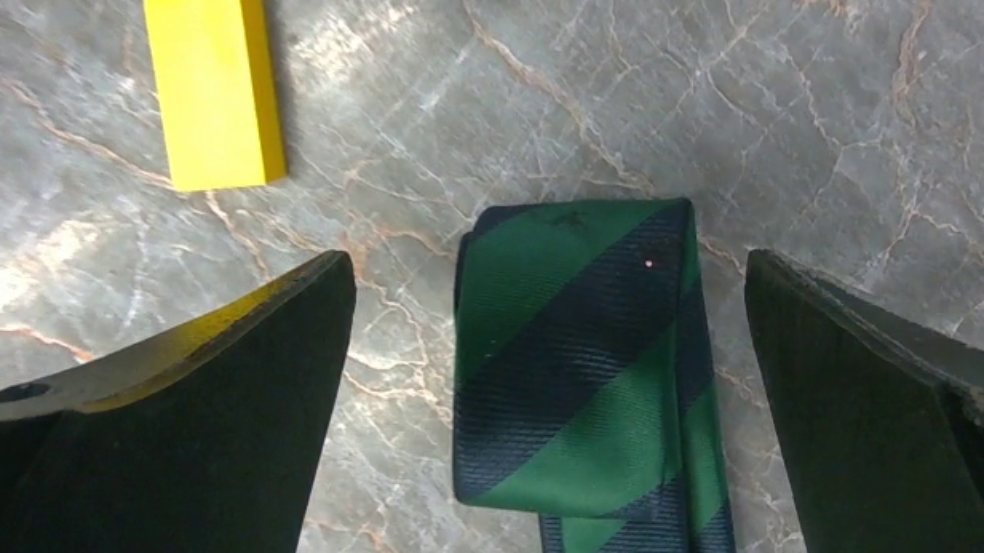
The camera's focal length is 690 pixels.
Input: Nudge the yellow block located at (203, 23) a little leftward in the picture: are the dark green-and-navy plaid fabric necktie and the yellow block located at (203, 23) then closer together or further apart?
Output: Further apart
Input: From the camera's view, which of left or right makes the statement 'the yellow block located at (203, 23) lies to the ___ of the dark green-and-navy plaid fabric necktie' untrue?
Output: Right
